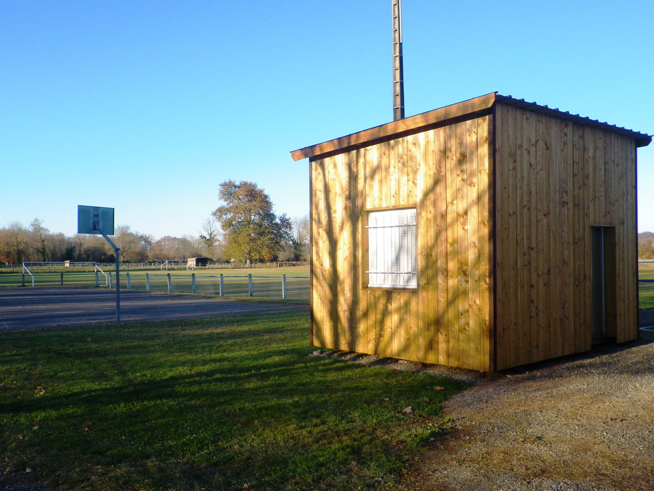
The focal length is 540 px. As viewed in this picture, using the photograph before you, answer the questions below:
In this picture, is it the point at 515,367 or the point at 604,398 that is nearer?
the point at 604,398

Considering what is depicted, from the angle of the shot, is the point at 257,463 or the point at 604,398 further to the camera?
the point at 604,398

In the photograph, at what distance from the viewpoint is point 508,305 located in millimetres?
6951

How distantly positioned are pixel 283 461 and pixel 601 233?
23.7 feet

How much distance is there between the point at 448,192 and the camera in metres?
7.35

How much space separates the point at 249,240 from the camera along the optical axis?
6651 centimetres

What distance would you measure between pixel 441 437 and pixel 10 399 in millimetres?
4868

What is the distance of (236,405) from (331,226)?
4142 millimetres

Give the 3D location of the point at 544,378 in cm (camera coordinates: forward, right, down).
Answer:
(663, 272, 166)

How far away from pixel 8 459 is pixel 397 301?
529 centimetres

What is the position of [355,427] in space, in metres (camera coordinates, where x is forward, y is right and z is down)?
(4.89, 0.26, 1.67)

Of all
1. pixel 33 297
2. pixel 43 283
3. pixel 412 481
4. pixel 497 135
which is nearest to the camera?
pixel 412 481

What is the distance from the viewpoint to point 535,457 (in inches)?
156

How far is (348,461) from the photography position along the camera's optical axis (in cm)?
404

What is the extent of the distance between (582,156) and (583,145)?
0.16 metres

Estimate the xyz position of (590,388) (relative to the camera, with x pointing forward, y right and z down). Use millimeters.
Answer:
(5910, 2945, 1597)

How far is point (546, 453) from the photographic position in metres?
4.04

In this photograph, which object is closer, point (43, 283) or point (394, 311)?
point (394, 311)

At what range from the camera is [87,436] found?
4789 millimetres

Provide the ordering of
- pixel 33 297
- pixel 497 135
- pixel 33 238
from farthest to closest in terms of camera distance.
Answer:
pixel 33 238 → pixel 33 297 → pixel 497 135

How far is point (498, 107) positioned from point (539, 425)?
4004 mm

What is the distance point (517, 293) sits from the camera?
23.3 feet

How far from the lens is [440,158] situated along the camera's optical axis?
7.46 m
